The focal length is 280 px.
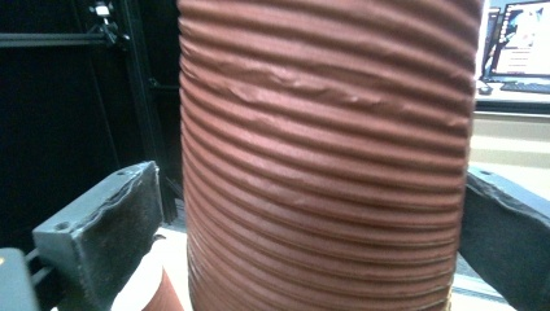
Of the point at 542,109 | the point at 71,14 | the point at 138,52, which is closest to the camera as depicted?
the point at 542,109

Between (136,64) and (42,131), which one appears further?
(136,64)

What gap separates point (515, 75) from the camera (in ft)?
4.913

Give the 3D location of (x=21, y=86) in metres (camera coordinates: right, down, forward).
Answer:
(-0.852, -0.233, 0.944)

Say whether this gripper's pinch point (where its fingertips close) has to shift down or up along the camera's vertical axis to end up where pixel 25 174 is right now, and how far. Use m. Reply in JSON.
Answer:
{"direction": "down", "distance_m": 0.062}

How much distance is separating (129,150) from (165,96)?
0.322m

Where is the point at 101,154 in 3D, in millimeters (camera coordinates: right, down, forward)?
(-770, -1, 1252)

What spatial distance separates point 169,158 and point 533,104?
1520 mm

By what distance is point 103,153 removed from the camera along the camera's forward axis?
1255 mm

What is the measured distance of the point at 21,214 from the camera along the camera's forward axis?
0.999 m

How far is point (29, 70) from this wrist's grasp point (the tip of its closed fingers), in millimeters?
1224

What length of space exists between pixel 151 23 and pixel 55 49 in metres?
0.388

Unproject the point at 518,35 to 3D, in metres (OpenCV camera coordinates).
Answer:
(1.265, -0.621, 1.454)

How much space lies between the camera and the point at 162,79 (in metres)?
1.327

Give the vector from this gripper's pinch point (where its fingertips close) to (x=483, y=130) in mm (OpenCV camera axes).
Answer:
(980, -125, 1212)

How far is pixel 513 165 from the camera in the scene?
1.327 metres

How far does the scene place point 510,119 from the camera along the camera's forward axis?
1.276 m

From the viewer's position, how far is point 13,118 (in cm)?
94.1

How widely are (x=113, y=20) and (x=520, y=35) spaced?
195.8 centimetres

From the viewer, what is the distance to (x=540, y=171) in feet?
4.246

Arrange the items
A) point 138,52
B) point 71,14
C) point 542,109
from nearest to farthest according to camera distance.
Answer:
point 542,109, point 71,14, point 138,52

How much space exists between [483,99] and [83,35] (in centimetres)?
148.3

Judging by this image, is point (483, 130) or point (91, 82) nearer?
point (91, 82)

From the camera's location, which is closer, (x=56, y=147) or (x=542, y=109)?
(x=542, y=109)

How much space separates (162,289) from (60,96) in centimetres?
121.8

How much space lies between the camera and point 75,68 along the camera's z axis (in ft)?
3.573

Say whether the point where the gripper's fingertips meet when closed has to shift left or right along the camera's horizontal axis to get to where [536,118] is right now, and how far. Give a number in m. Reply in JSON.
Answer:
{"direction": "right", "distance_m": 1.152}
